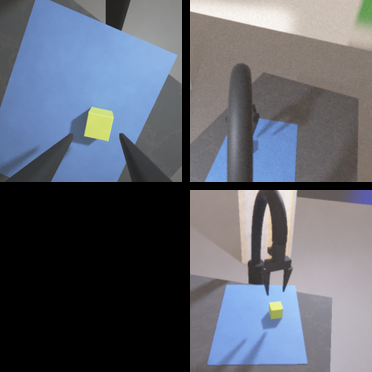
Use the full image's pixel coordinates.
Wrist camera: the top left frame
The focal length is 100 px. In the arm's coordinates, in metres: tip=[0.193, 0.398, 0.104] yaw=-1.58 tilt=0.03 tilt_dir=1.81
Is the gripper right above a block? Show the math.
Block: pixel (99, 124)
Where the gripper would land: (98, 121)
Gap right in the picture ≈ 0.000 m
Gap up in the picture ≈ -0.005 m
Picture right, in the arm's axes = (cos(yaw), sin(yaw)) = (cos(-1.58), sin(-1.58)) = (-0.009, -1.000)
Picture up, in the arm's axes = (-sin(yaw), cos(yaw)) = (1.000, -0.009)
Move = gap right × picture right + gap up × picture up = 0.000 × (-0.009, -1.000) + (-0.005) × (1.000, -0.009) = (-0.005, 0.000) m
New position = tip + move = (0.193, 0.398) + (-0.005, 0.000) = (0.188, 0.398) m
Length of the move = √((-0.005)² + 0.000²) = 0.005 m
Lined up (within 0.02 m)? 0.005 < 0.02, so yes
